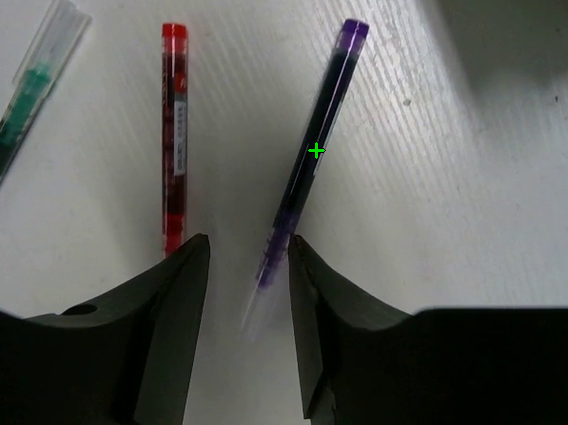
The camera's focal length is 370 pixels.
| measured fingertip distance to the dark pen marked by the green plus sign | 5 centimeters |
